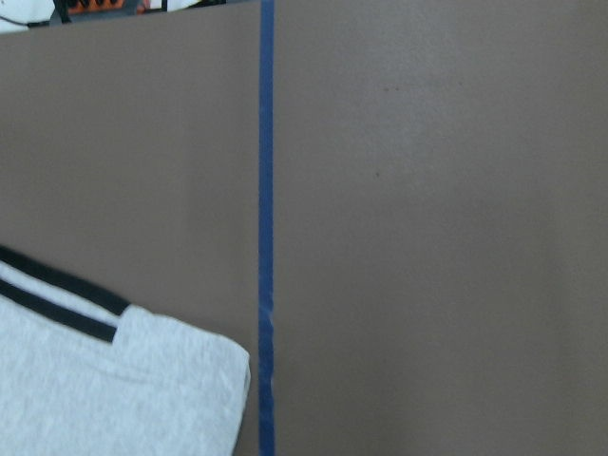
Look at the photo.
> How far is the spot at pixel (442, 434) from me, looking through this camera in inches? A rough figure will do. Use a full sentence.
In camera coordinates, the spot at pixel (442, 434) has a depth of 10 inches.
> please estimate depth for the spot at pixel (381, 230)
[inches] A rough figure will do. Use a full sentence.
From the viewpoint of this photo, the spot at pixel (381, 230) is 11 inches away.
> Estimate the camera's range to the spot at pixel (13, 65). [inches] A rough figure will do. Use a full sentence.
Looking through the camera, the spot at pixel (13, 65) is about 14 inches away.
